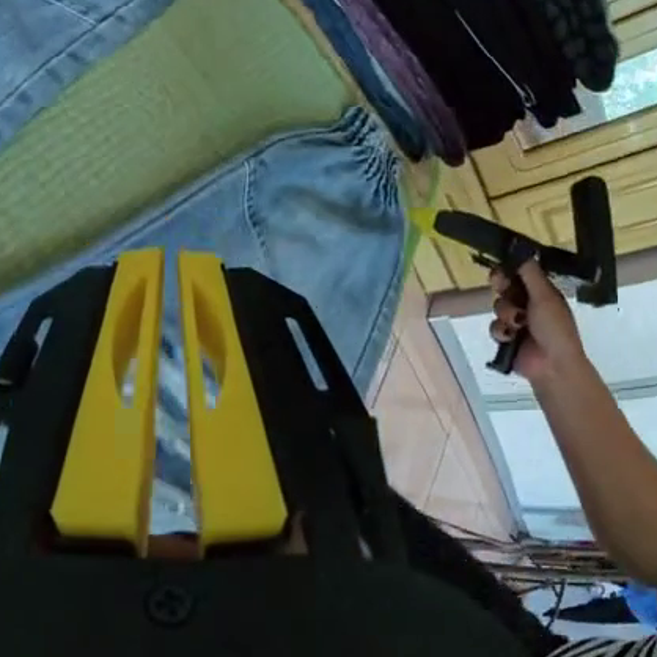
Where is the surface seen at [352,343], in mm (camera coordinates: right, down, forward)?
(21, 13, 380)

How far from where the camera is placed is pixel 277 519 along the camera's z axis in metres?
0.068

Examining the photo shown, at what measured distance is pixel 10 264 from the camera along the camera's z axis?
179mm

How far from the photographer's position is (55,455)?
0.204 ft

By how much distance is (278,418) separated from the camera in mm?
81

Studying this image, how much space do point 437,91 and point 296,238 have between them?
343 millimetres

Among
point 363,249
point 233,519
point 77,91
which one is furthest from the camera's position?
point 363,249

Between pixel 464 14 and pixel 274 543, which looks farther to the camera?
pixel 464 14

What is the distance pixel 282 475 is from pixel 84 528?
0.033 metres

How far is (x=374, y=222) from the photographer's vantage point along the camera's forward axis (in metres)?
0.440

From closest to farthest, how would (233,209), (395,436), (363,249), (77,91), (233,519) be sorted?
(233,519), (77,91), (233,209), (363,249), (395,436)

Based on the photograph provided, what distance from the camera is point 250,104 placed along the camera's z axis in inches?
13.51

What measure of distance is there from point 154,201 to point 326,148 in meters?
0.201

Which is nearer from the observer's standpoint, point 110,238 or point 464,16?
point 110,238

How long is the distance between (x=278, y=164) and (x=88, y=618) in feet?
1.123

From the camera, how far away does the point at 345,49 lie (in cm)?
50.1

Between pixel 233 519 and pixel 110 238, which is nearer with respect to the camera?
pixel 233 519

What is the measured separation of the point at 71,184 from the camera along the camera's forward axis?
21.0 centimetres

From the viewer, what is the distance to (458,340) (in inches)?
76.74

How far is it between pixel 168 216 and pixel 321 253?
0.473 feet

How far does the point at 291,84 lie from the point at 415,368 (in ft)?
5.029

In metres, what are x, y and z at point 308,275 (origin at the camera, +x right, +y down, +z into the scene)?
(-0.015, -0.041, 0.350)

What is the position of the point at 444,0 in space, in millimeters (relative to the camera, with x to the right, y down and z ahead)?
(162, -355, 424)
